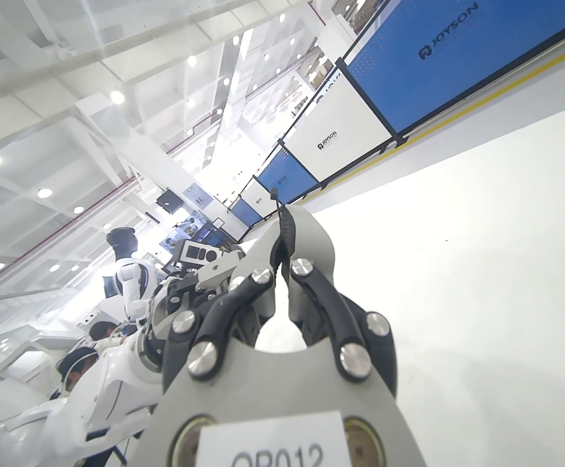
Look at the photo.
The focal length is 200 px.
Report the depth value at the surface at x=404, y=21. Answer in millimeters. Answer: 1581
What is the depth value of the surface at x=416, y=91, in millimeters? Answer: 1850
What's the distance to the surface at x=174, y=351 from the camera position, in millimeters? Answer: 62
